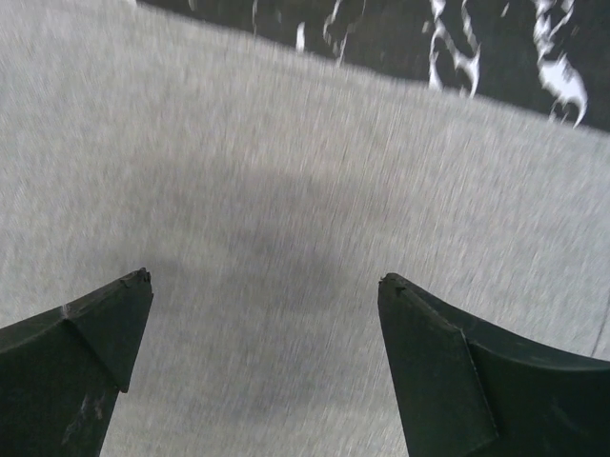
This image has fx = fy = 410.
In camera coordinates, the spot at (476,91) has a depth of 0.20 m.
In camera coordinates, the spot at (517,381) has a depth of 0.06 m.
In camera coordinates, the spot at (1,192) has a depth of 0.18 m.
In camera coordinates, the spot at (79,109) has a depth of 0.19 m.
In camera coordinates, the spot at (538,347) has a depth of 0.08 m.
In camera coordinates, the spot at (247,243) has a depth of 0.20 m.
